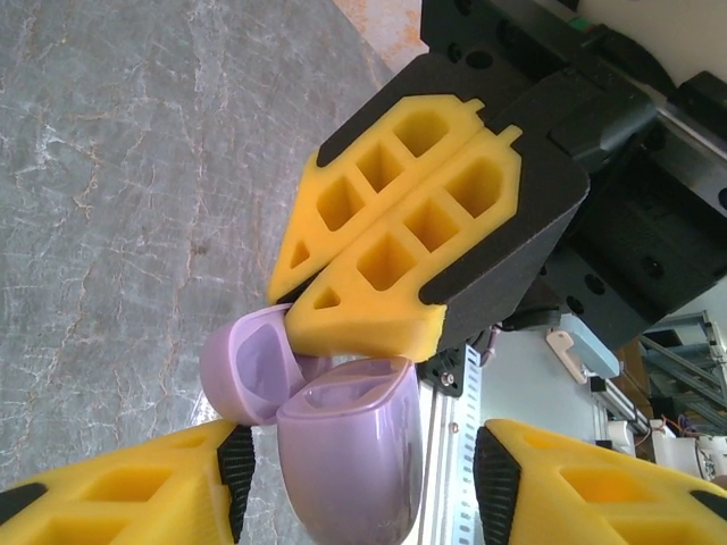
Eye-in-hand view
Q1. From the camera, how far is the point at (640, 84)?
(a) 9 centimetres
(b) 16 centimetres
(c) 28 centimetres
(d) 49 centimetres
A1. a

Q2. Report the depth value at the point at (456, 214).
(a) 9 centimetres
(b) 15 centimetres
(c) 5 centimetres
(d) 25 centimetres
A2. a

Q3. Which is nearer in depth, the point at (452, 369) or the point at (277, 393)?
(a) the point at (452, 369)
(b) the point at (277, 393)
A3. b

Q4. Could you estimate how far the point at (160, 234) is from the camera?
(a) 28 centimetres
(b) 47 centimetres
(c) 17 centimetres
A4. a

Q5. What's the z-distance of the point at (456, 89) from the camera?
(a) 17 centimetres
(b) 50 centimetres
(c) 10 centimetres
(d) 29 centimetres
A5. c

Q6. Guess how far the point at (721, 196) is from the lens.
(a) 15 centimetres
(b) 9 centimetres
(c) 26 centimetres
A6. b

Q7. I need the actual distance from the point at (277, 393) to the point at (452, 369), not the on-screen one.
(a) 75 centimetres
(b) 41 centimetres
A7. b

